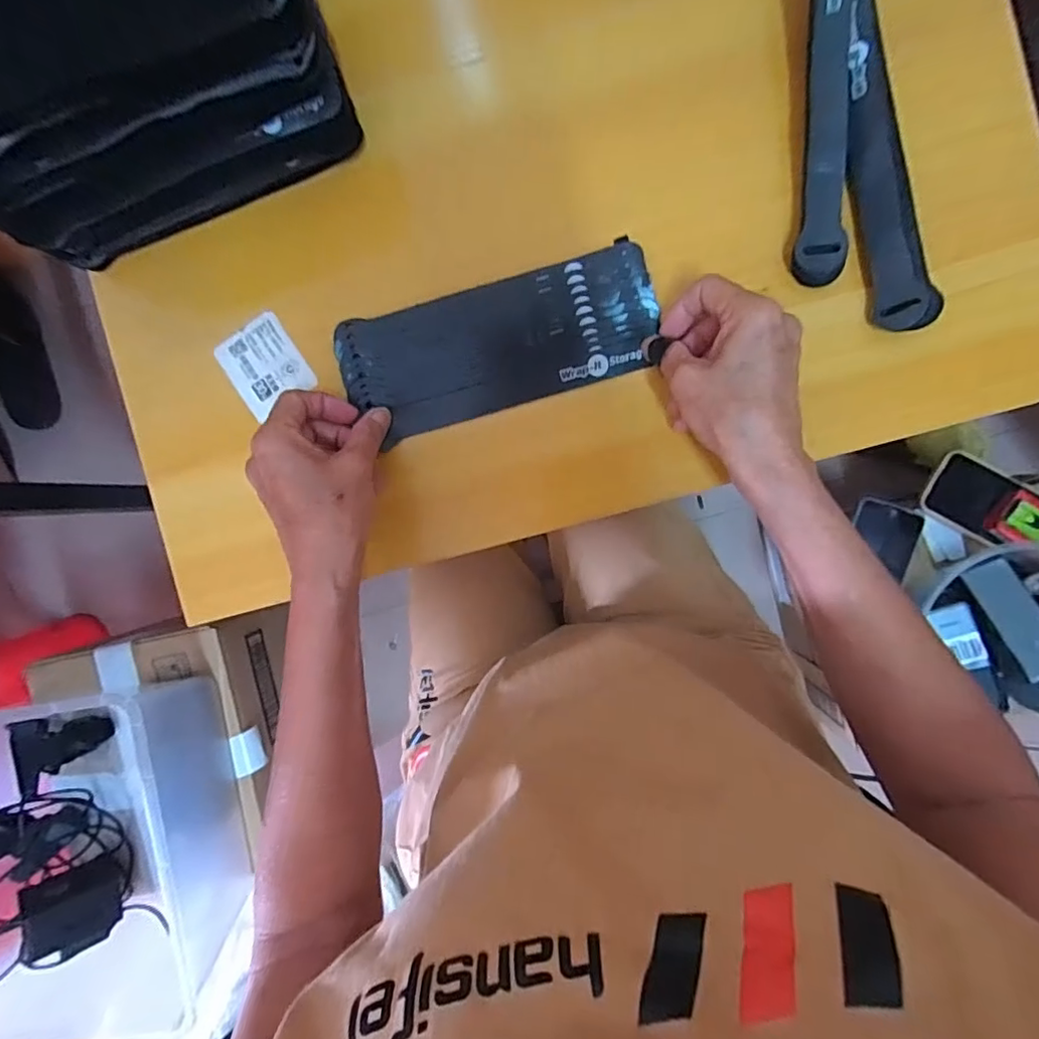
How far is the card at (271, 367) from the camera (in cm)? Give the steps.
Edges: (262, 312), (313, 389)
Physical size: about 6.1 cm
Apparent size = sqrt((313 - 262)^2 + (389 - 312)^2) = 92 px
Focal length: about 560 px
Depth = focal length * physical size / apparent size = 560 * 6.1 / 92 = 37.1 cm
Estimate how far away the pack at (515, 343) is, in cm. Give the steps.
Edges: (346, 392), (656, 297)
Physical size: about 20.7 cm
Apparent size = sqrt((656 - 346)^2 + (392 - 297)^2) = 324 px
Depth = focal length * physical size / apparent size = 560 * 20.7 / 324 = 35.8 cm
